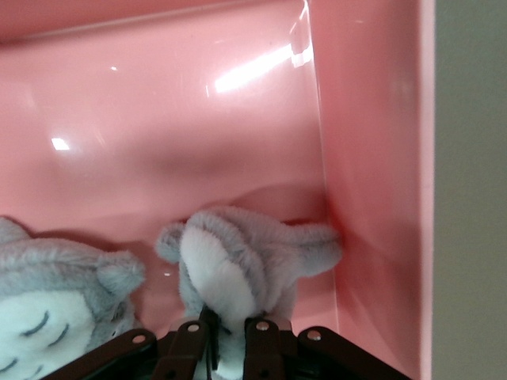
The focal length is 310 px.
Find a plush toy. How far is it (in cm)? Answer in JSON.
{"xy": [243, 260], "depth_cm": 13.9}
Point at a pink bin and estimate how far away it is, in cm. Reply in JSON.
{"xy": [150, 111], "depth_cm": 17.5}
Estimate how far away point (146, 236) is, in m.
0.196
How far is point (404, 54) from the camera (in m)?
0.081
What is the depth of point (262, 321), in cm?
12.1
